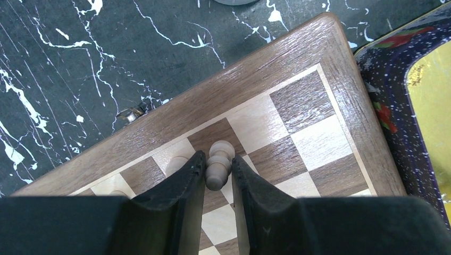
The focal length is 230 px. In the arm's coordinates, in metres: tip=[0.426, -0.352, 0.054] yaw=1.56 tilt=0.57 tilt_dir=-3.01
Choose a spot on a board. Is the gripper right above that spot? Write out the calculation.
Board: pixel (284, 104)
Going straight down, the gripper lands at: (217, 157)
Gap right in the image ~ 0.042 m
Gap up in the image ~ 0.033 m
Image right, in the arm's axes = (cos(yaw), sin(yaw)) = (cos(1.56), sin(1.56)) = (0.011, 1.000)
Image up, in the arm's axes = (-sin(yaw), cos(yaw)) = (-1.000, 0.011)
Move = gap right * image right + gap up * image up = 0.042 * (0.011, 1.000) + 0.033 * (-1.000, 0.011) = (-0.033, 0.042) m
Target = tip + move = (0.426, -0.352) + (-0.033, 0.042) = (0.393, -0.310) m
Distance to move = sqrt((-0.033)**2 + 0.042**2) = 0.053 m
Lined up (within 0.02 m)? 0.053 >= 0.02, so no
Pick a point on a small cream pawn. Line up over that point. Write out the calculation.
Small cream pawn: pixel (221, 153)
Going straight down, the gripper lands at: (217, 157)
Gap right in the image ~ 0.003 m
Gap up in the image ~ 0.003 m
Image right, in the arm's axes = (cos(yaw), sin(yaw)) = (cos(1.56), sin(1.56)) = (0.011, 1.000)
Image up, in the arm's axes = (-sin(yaw), cos(yaw)) = (-1.000, 0.011)
Move = gap right * image right + gap up * image up = 0.003 * (0.011, 1.000) + 0.003 * (-1.000, 0.011) = (-0.003, 0.003) m
Target = tip + move = (0.426, -0.352) + (-0.003, 0.003) = (0.423, -0.349) m
Distance to move = sqrt((-0.003)**2 + 0.003**2) = 0.004 m
Already lined up (within 0.02 m)? 0.004 < 0.02, so yes
